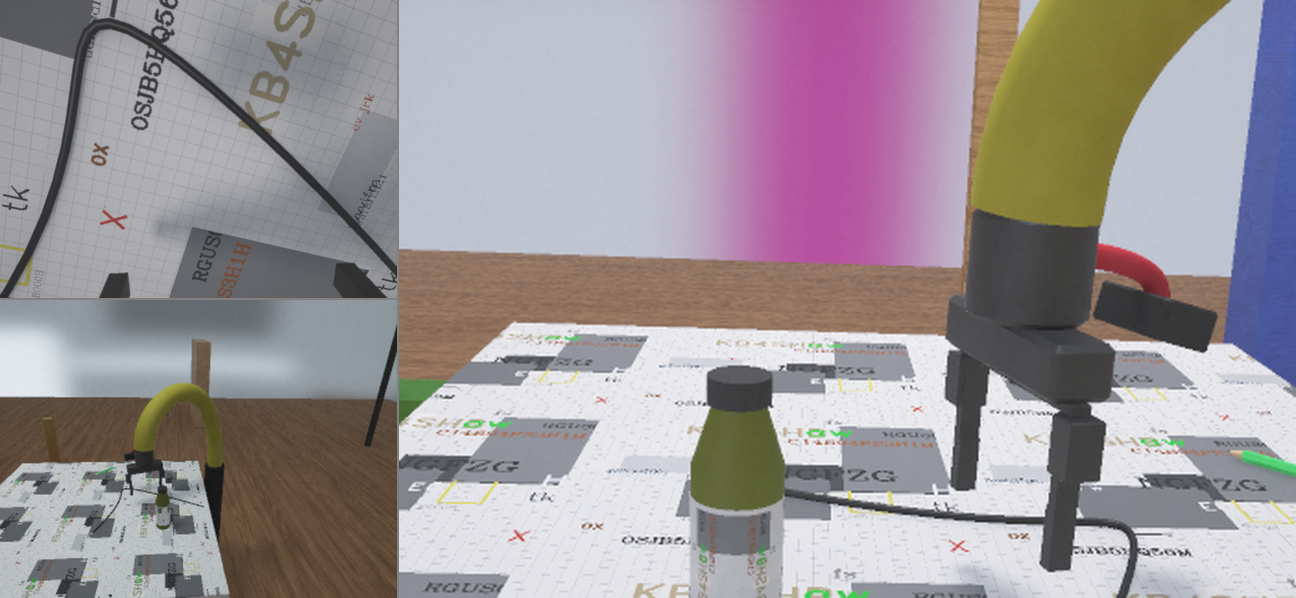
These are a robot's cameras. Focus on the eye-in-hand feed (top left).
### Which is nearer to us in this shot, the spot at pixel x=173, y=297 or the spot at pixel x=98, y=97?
the spot at pixel x=98, y=97

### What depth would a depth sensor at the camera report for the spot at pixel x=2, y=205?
14.5 cm

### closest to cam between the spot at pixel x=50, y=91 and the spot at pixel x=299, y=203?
the spot at pixel x=50, y=91

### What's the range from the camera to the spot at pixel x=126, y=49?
12.5 cm

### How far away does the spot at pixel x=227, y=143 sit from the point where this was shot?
14.2 cm

